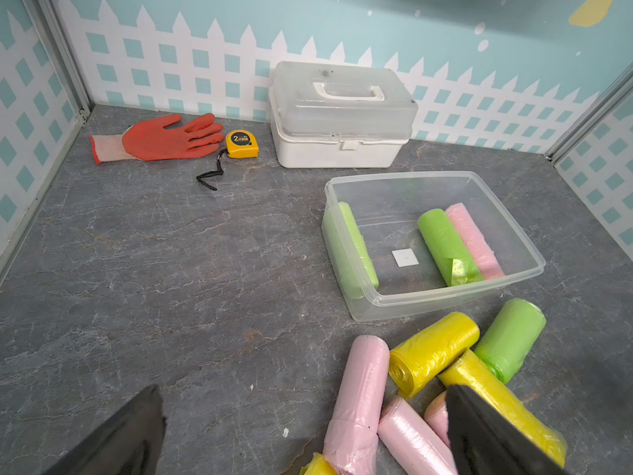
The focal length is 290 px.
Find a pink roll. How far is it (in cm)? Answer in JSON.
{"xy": [349, 446], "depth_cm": 28.0}
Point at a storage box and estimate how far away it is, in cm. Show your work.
Pixel: (389, 199)
Edges: (328, 252), (519, 226)
Size in pixels = sqrt((519 - 328)^2 + (252 - 226)^2) = 193 px
Physical size: about 30.6 cm
Depth = focal length * physical size / size in pixels = 290 * 30.6 / 193 = 46.0 cm
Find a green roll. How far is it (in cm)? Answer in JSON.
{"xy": [506, 343], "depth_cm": 38.6}
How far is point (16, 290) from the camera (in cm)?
35.0
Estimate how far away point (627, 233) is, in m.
0.68
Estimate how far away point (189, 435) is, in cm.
30.2
